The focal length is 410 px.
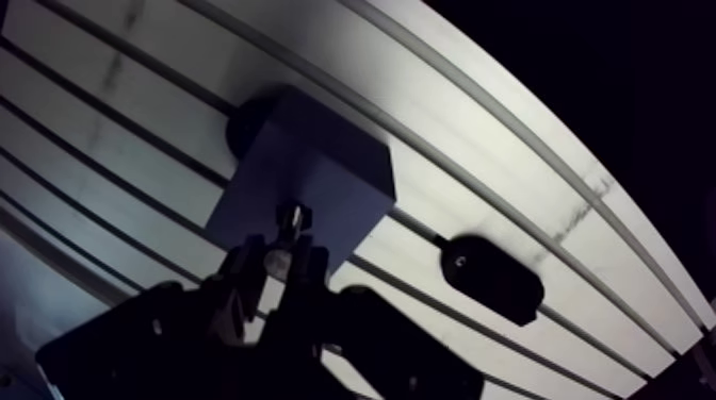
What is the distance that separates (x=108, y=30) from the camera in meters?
0.224

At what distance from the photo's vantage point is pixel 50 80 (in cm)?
23.6

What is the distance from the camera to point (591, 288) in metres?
0.320

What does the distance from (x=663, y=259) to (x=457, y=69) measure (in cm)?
27.1

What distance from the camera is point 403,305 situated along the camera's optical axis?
33.1cm

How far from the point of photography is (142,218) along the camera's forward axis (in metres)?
0.296

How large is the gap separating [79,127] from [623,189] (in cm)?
42.4

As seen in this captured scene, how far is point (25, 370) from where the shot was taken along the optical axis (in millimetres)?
430

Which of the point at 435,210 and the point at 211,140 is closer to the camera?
the point at 211,140

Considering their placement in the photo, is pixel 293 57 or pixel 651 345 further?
pixel 651 345

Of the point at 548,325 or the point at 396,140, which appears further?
the point at 548,325

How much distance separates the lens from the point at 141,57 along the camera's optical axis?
0.236m

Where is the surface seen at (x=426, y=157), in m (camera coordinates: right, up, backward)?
(0.048, 0.035, -0.266)

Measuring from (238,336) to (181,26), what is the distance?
7.64 inches

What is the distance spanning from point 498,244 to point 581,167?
0.283 ft

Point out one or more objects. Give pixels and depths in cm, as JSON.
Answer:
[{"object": "black oval holder", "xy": [492, 278], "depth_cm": 29.3}]

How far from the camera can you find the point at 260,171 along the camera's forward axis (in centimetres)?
19.4

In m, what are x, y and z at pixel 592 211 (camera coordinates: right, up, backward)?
(0.186, 0.000, -0.279)
